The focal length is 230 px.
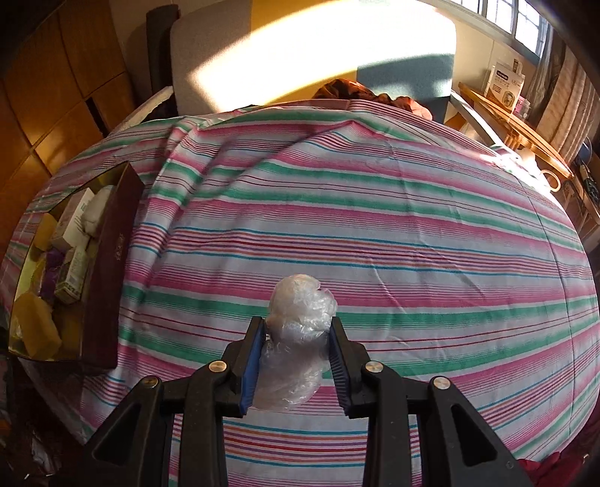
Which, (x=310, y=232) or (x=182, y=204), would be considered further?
(x=182, y=204)

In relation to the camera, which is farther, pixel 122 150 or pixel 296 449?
pixel 122 150

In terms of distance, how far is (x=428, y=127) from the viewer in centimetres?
33.5

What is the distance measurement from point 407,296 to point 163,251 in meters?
0.256

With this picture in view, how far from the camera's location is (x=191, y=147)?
0.311 m

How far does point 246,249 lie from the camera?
0.728 ft

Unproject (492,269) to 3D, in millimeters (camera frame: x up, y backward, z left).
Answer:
(-10, -205, -242)

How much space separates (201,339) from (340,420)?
0.133 m

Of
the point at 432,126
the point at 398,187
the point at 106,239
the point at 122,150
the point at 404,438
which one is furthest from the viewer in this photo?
the point at 122,150

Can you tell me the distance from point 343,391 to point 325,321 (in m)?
0.039

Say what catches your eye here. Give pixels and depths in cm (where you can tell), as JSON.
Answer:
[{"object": "striped tablecloth", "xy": [375, 210], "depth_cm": 24.8}, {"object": "box", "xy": [109, 262], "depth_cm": 18.6}, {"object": "crumpled clear plastic bag", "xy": [298, 330]}]

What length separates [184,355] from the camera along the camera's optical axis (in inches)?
6.72

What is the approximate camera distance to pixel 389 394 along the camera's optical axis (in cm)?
6.1

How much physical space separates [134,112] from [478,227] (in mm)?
1042

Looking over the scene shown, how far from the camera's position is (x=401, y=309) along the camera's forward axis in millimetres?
191

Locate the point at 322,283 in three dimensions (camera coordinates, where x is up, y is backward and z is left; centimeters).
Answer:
(-1.9, -20.5, -2.5)

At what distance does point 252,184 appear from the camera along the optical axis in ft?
0.862

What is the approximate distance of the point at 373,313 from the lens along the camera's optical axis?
0.626ft
